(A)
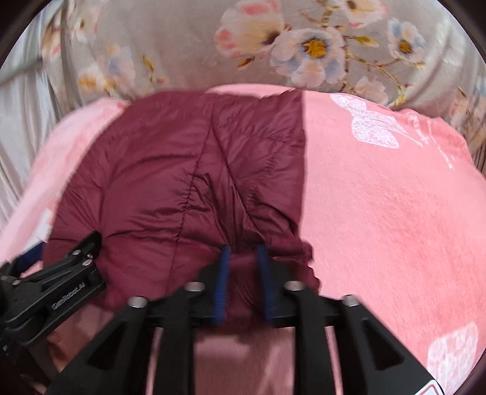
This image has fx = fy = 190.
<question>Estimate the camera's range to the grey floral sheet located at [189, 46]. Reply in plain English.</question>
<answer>Somewhere near 34.8 cm.</answer>
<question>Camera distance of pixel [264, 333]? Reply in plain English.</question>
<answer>Roughly 10.3 cm from the viewpoint.</answer>
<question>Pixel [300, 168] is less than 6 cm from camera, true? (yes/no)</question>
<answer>No.</answer>
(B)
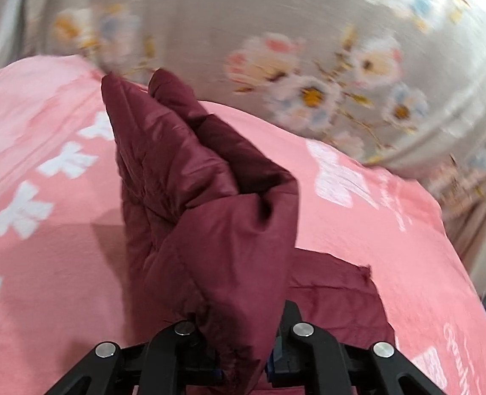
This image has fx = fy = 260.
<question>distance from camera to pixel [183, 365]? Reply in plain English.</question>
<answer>It's roughly 6.4 cm from the lens.</answer>
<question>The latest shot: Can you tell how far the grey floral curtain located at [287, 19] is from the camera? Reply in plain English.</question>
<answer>Somewhere near 51.9 cm.</answer>
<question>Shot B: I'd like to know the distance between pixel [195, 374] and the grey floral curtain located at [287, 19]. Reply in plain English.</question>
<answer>67.2 cm or so.</answer>
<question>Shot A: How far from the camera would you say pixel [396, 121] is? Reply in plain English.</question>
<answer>It's 37.1 cm away.</answer>
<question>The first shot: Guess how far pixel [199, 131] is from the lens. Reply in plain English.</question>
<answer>It's roughly 13.8 cm from the lens.</answer>
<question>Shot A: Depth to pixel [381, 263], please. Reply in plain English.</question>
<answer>The camera is 12.7 cm from pixel [381, 263].</answer>
